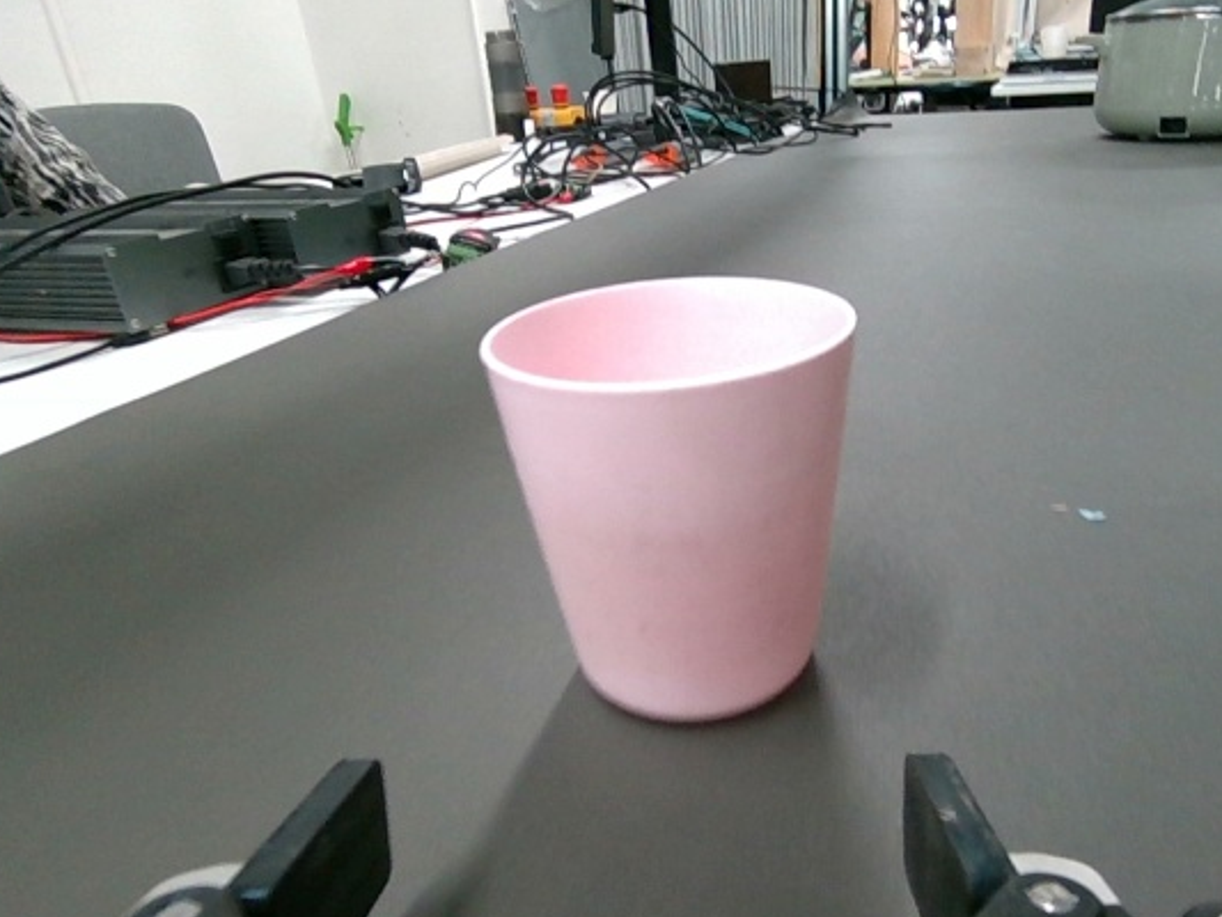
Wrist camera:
Camera distance of the pot at <1220, 58> in inches? Spell it out. Thirty-nine inches.
Does the pink cup at <670, 409> have a width larger than 1 inch? Reply YES or NO. YES.
how far is it the pink cup at <670, 409> to the pot at <1220, 58>
[inches] Spell it out. Forty-four inches.
What length does the pink cup at <670, 409> have in inches? Spell it out. Four inches.
